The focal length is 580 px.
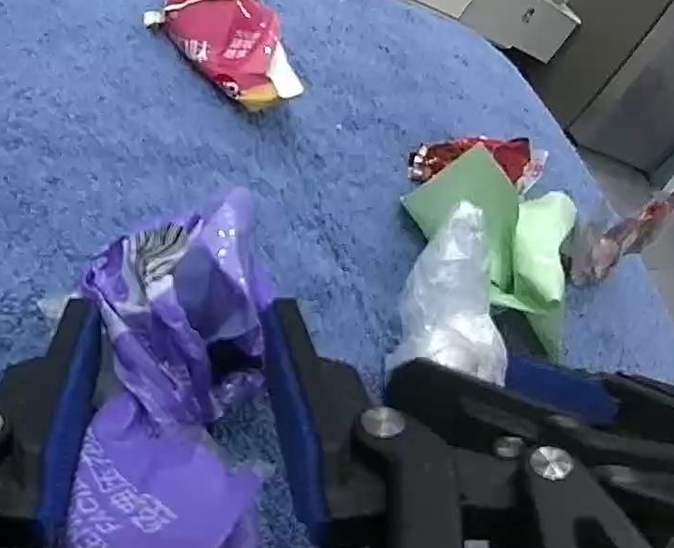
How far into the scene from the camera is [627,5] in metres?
1.817

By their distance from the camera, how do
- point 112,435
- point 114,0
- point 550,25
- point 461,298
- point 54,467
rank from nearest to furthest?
1. point 54,467
2. point 112,435
3. point 461,298
4. point 114,0
5. point 550,25

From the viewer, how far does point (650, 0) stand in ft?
5.699

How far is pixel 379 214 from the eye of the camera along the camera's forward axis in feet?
0.760

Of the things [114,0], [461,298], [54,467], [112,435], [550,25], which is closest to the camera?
[54,467]

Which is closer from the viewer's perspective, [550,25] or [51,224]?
[51,224]

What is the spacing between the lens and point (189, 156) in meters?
0.187

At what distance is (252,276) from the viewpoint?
12.3 cm

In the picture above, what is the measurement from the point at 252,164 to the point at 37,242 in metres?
0.088

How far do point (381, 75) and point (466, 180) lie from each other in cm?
12.2

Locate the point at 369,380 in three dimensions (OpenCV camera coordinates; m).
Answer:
(0.011, 0.034, 0.181)

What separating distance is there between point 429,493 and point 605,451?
0.059 m

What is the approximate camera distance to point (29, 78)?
0.163 metres

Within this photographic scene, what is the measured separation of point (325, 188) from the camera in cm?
22.1

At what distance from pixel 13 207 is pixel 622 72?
7.322 ft

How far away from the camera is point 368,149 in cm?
25.5

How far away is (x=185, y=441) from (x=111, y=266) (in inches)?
1.57

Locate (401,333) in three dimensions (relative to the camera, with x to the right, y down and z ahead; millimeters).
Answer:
(23, 21, 198)

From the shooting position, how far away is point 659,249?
2.154 m

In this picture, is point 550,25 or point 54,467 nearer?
point 54,467

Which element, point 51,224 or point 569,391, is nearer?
point 51,224

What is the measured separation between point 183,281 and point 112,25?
0.147 meters

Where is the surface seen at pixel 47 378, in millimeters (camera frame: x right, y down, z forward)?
(-48, 20, 88)
